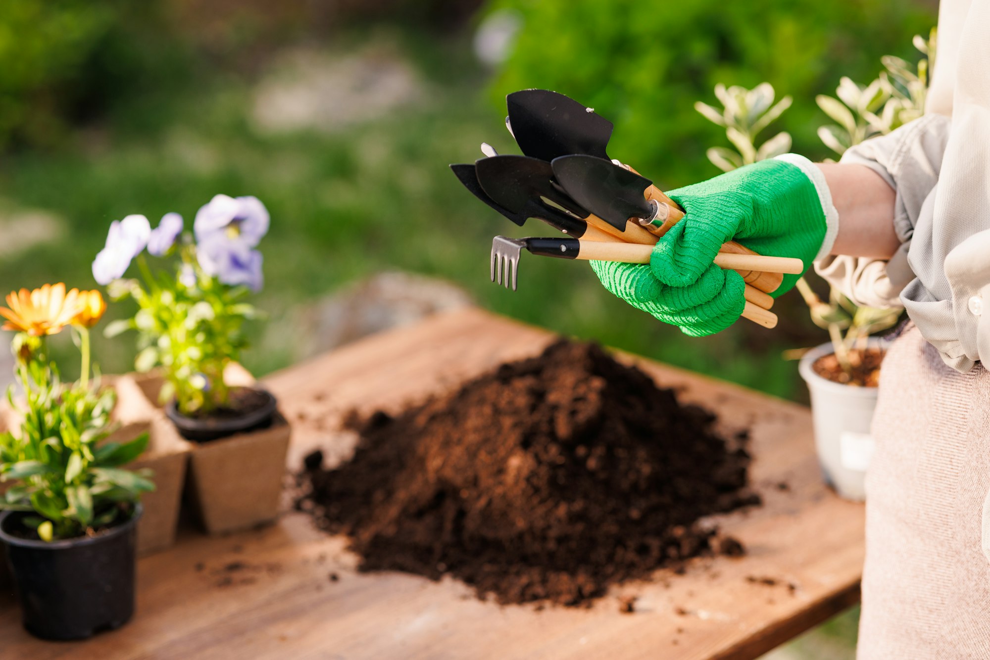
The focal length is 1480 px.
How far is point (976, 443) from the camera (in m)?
1.05
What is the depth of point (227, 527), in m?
1.38
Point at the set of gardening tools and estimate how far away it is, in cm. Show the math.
Pixel: (590, 199)
Edge pixels: (483, 145), (771, 291)
Size in pixels = sqrt((771 - 483)**2 + (291 - 145)**2) = 323 px
Real size ~ 21.5 cm
Distance from the camera = focal length * real size / size in pixels = 1480 * 21.5 / 323 = 98.5 cm
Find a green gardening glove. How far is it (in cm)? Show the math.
Pixel: (719, 218)
Edge pixels: (630, 304), (822, 179)
Size in pixels = sqrt((822 - 630)**2 + (304 - 179)**2) = 229 px
Real size ~ 16.1 cm
Distance from the camera = focal length * real size / size in pixels = 1480 * 16.1 / 229 = 104.1 cm
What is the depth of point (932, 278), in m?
1.06
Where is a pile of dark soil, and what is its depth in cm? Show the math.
Pixel: (534, 483)
Edge pixels: (297, 502), (744, 467)
Size in pixels = sqrt((744 - 297)**2 + (502 - 467)**2) = 448 px
Real size ~ 41.5 cm
Distance from the camera = focal length * real size / size in pixels = 1480 * 41.5 / 448 = 137.1 cm
